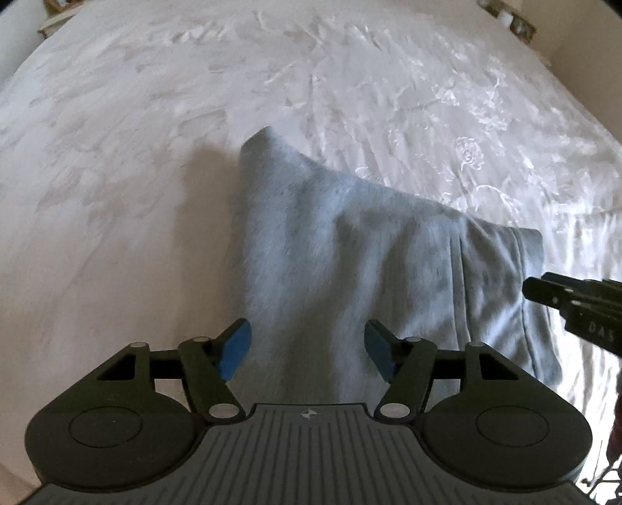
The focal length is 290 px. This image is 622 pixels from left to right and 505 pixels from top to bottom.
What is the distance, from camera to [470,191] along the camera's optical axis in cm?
28.7

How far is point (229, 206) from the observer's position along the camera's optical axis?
22.1cm

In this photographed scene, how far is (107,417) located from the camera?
0.159 feet

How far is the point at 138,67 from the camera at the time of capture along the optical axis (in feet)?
0.92

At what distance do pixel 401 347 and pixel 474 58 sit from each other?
28.09 inches

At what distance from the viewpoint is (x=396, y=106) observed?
320mm

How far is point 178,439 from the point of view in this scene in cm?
4.8

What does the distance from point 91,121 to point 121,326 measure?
0.26 m

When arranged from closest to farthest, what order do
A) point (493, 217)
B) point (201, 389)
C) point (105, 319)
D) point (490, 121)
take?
point (201, 389) < point (105, 319) < point (493, 217) < point (490, 121)

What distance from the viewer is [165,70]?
0.925 ft

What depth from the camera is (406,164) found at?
28.2cm

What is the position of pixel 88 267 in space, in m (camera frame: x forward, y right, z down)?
(0.184, -0.185, 0.006)

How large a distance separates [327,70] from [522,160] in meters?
0.33

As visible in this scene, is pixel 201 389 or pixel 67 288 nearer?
pixel 201 389

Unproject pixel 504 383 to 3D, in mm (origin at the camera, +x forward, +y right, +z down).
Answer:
(61, 54, 35)

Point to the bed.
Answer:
(156, 116)

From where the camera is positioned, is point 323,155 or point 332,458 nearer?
point 332,458

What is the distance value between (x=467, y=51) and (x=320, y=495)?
2.567 feet
